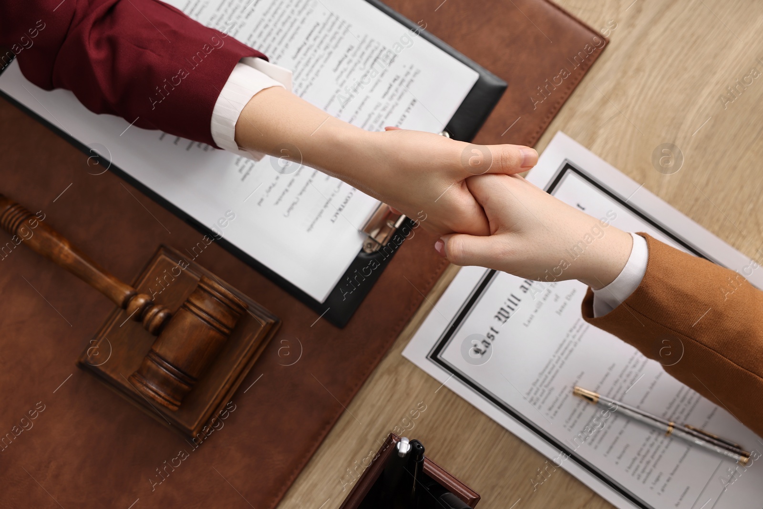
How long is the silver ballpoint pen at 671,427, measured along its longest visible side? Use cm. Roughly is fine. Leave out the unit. 14
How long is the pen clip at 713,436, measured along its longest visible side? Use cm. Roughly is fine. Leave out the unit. 5
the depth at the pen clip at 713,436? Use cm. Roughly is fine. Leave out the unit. 41
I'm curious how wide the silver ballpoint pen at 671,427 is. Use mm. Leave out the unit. 11
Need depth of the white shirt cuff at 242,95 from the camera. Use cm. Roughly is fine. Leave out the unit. 34
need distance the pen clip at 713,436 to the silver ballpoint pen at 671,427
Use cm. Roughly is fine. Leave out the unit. 3
